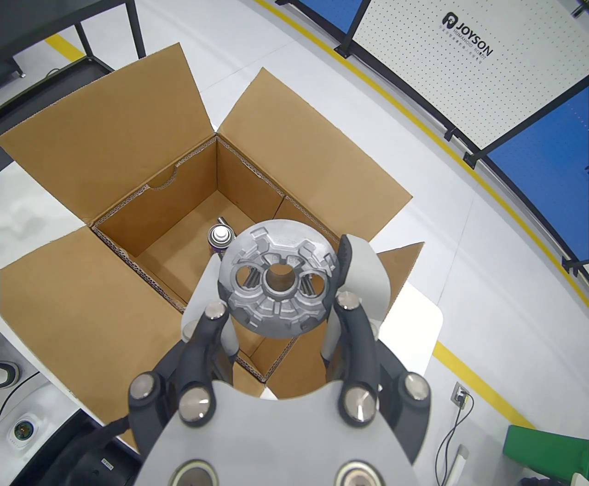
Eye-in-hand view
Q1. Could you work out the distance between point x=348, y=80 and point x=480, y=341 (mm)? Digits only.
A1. 2216

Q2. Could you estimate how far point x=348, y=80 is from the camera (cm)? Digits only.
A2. 179.3

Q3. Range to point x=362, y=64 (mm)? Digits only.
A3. 1849

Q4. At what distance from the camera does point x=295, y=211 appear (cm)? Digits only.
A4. 37.7

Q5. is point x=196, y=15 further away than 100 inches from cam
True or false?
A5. false

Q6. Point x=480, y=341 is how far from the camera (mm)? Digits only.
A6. 1360

